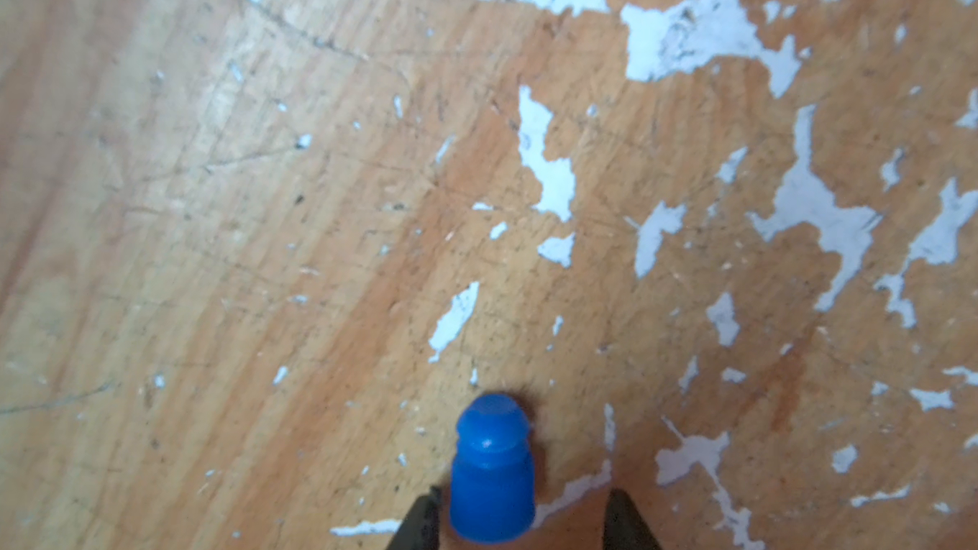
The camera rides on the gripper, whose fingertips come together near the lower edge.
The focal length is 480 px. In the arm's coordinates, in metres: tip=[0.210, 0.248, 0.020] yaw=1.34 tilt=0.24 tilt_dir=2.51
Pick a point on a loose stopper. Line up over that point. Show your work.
Loose stopper: at (490, 481)
Spot straight below the gripper: (526, 519)
Error right in the picture ≈ -0.007 m
Error up in the picture ≈ 0.012 m
Picture right, in the arm's axes = (cos(yaw), sin(yaw)) = (cos(1.34), sin(1.34)) = (0.229, 0.973)
Picture up, in the arm's axes = (-sin(yaw), cos(yaw)) = (-0.973, 0.229)
Move = error right · picture right + error up · picture up = -0.007 · (0.229, 0.973) + 0.012 · (-0.973, 0.229) = (-0.013, -0.004) m
Goal = tip + move = (0.210, 0.248) + (-0.013, -0.004) = (0.197, 0.244) m
Distance to move = √((-0.013)² + (-0.004)²) = 0.014 m
Lined up already (within 0.02 m)? 0.014 < 0.02, so yes
